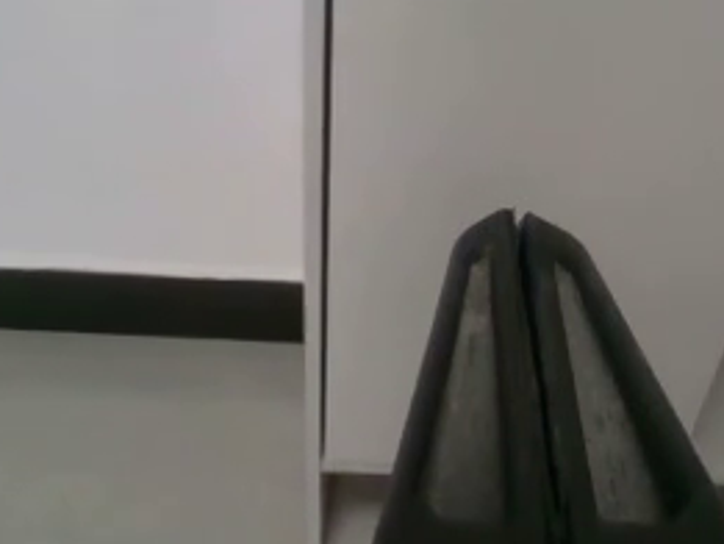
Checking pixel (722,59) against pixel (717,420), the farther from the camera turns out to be pixel (717,420).
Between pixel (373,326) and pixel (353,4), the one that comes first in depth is pixel (353,4).
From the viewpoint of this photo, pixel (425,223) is 0.419 metres away.
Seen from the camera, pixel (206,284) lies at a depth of 0.763 metres.
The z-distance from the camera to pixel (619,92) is 0.380 metres.
